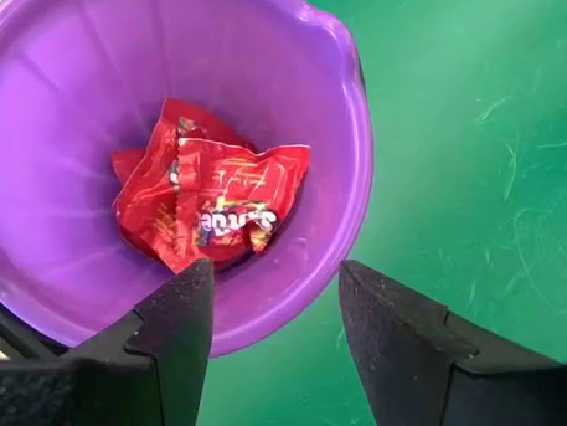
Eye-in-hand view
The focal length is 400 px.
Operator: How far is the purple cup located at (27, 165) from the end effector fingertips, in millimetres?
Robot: The gap is 143 millimetres.
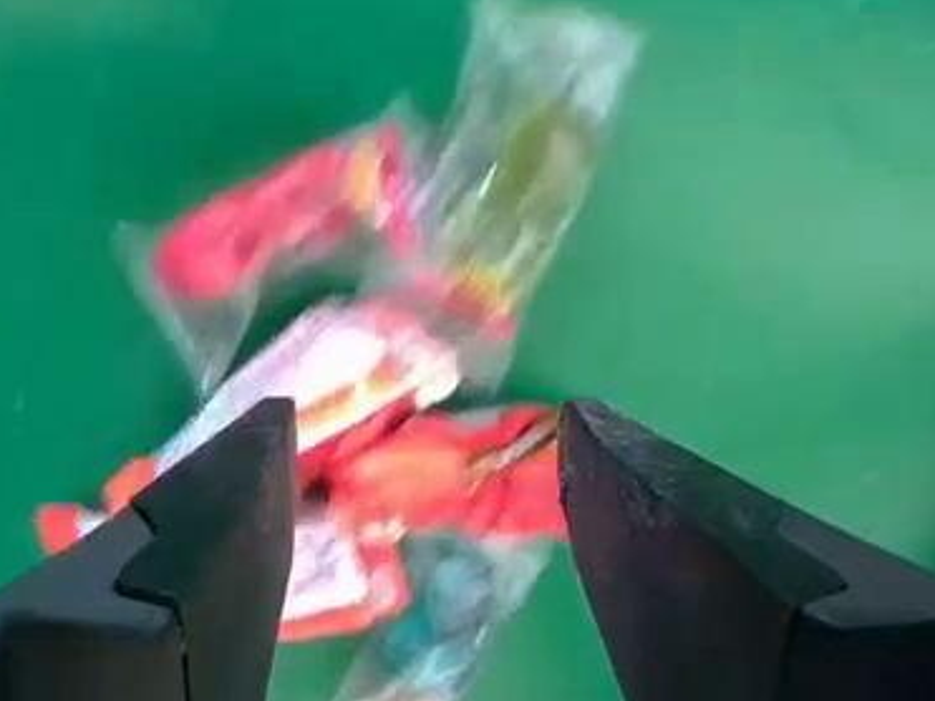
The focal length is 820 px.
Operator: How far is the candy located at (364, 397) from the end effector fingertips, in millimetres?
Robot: The gap is 64 millimetres.
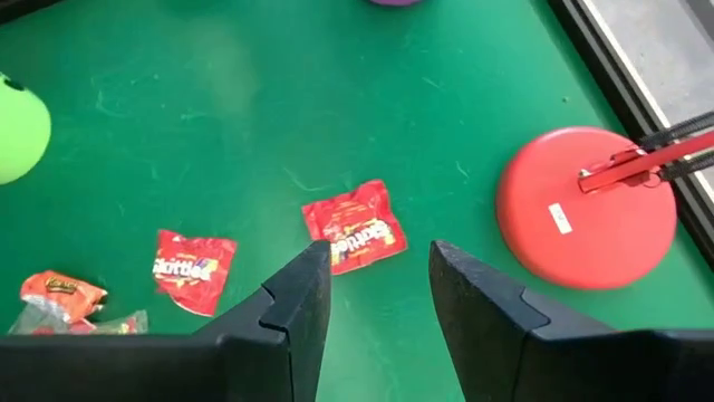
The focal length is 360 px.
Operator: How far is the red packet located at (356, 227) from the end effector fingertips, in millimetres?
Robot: The gap is 230 millimetres.
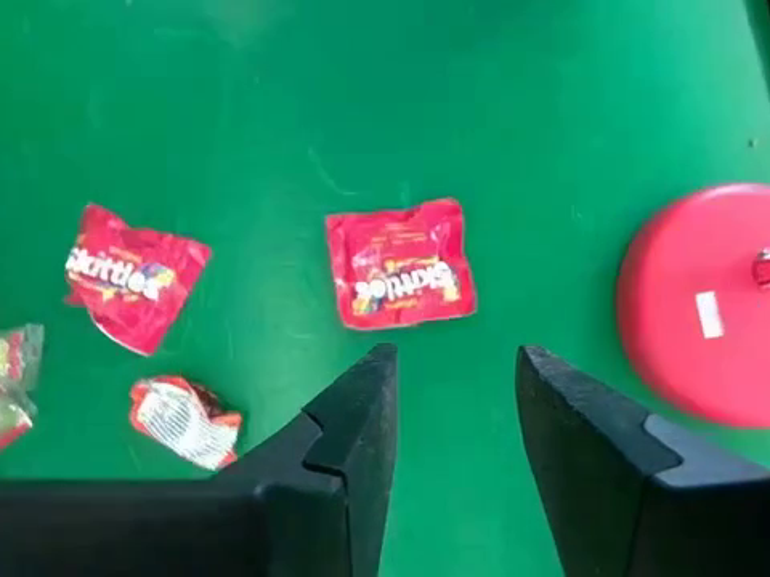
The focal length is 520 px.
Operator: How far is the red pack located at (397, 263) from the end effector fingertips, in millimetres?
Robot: The gap is 206 millimetres.
